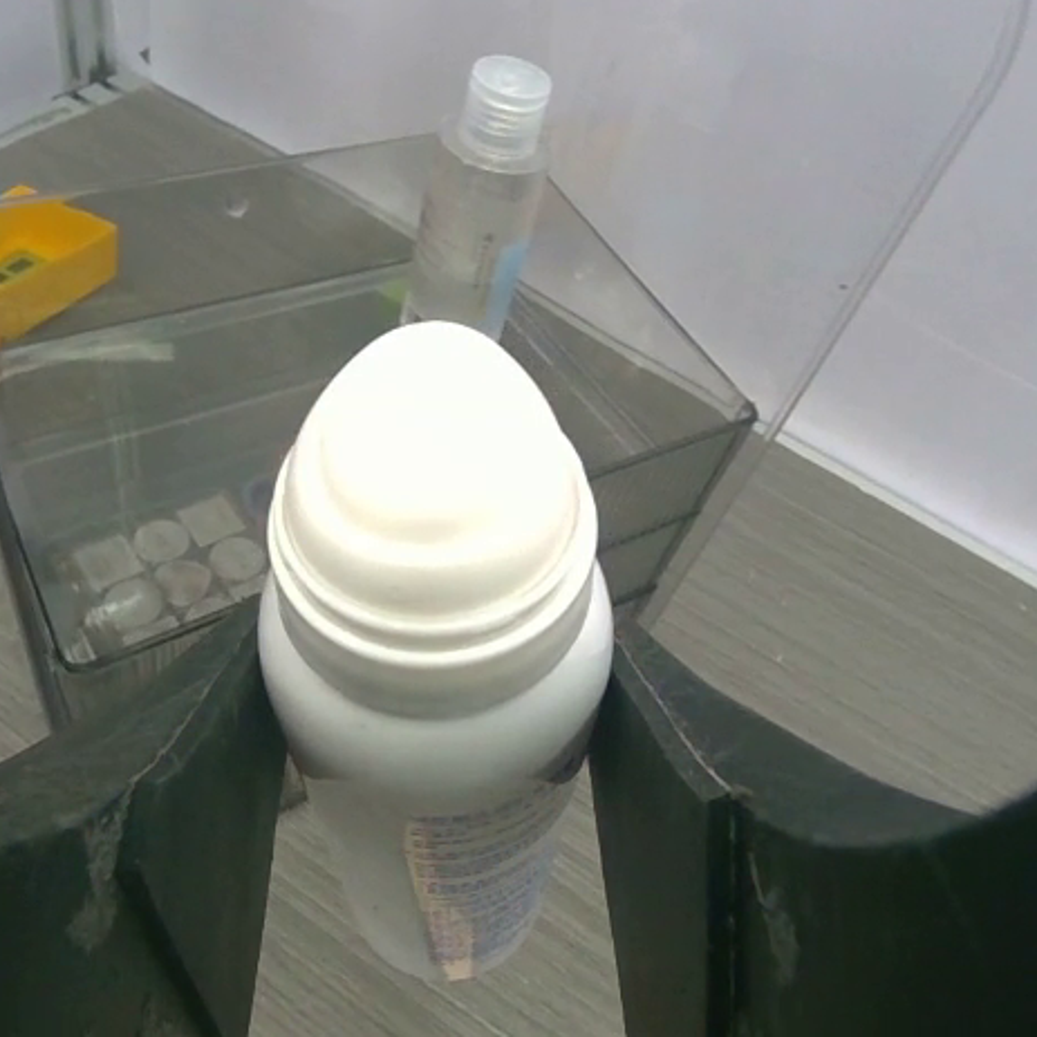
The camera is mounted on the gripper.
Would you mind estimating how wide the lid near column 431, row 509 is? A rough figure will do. 3cm
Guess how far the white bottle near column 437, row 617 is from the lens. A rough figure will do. 10cm
